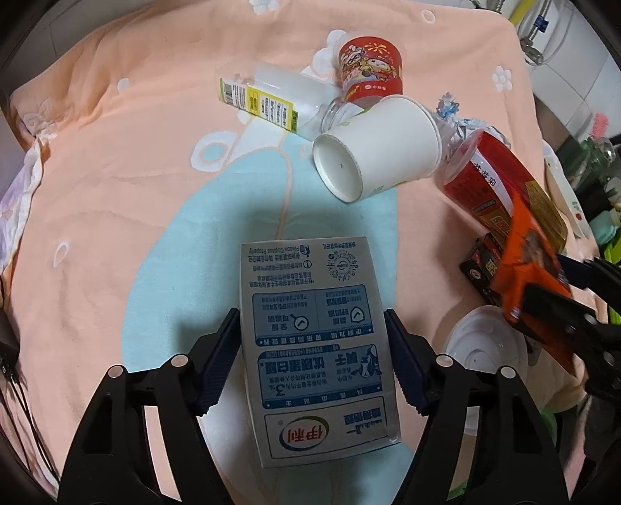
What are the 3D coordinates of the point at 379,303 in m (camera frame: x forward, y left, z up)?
(0.106, -0.031, -0.025)

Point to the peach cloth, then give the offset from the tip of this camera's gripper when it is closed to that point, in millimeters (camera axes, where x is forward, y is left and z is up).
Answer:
(117, 155), offset (41, 202, 133)

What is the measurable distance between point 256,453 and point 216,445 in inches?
0.95

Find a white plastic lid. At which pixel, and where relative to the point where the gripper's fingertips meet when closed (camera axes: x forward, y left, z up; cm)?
(485,357), offset (-0.1, -12.9, -4.5)

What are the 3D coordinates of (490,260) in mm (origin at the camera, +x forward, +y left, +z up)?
(151, -140, -8)

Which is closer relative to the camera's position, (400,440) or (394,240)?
(400,440)

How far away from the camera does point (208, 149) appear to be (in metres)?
0.186

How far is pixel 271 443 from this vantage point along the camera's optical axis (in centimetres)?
7.4

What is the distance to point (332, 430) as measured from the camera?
7.9 centimetres

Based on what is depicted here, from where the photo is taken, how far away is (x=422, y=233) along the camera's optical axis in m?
0.175

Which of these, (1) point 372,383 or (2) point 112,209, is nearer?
(1) point 372,383

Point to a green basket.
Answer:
(613, 253)

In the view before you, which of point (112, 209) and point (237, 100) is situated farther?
point (237, 100)

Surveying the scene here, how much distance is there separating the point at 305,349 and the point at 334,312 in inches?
0.80

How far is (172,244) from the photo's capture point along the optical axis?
145mm

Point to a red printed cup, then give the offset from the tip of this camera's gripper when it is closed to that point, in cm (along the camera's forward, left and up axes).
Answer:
[369,70], offset (4.7, -5.5, 20.8)

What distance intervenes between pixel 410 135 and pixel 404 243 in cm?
7.9

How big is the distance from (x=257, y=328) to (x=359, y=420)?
0.060 meters

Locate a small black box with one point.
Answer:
(481, 268)

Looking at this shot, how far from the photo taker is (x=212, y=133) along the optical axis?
19.6cm

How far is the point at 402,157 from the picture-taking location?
0.483 ft

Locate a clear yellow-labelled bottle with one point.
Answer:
(268,101)

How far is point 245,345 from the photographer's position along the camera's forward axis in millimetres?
92
